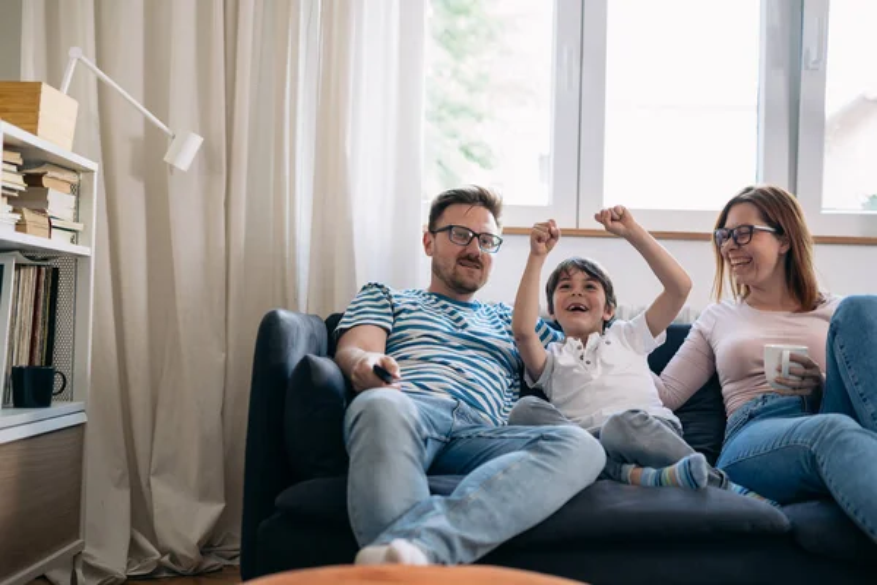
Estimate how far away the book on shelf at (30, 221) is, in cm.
200.9
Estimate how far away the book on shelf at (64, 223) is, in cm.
213.0
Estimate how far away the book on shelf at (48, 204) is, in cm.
206.6
